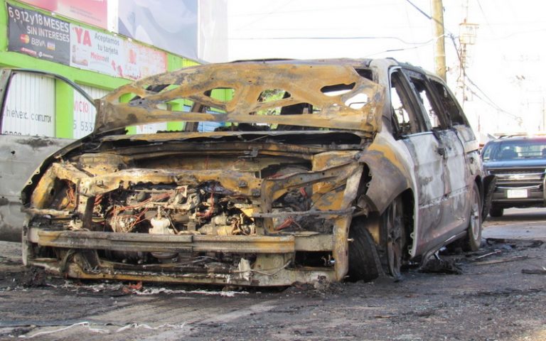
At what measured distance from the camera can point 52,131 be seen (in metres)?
15.9

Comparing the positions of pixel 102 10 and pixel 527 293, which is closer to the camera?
pixel 527 293

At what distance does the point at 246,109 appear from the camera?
19.9ft

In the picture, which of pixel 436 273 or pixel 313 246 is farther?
pixel 436 273

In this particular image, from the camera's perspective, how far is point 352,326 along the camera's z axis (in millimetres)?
4051

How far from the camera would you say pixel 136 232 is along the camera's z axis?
538cm

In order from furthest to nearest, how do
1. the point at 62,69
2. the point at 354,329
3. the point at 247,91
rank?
the point at 62,69
the point at 247,91
the point at 354,329

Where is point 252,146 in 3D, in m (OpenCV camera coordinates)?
(-0.16, -0.18, 5.53)

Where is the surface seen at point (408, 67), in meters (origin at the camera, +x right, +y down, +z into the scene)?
(1.29, -0.98, 7.08)

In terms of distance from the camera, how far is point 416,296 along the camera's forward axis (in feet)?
16.5

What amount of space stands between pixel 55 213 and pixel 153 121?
124cm

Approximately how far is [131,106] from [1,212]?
1.48 meters

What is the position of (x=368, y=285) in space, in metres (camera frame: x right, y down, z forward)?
(0.68, 0.82, 5.29)

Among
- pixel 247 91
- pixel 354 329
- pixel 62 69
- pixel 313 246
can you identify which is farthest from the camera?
pixel 62 69

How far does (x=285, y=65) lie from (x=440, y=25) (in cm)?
1340

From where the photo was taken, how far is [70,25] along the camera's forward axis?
619 inches

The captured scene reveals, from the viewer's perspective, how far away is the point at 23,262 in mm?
5633

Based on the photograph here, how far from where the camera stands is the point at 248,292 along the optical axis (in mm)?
5258

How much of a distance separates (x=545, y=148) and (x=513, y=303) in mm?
11112

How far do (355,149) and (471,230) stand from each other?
3.30 meters

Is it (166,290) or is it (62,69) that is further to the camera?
(62,69)

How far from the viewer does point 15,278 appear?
5.86 m

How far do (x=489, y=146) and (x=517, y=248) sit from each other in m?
7.29
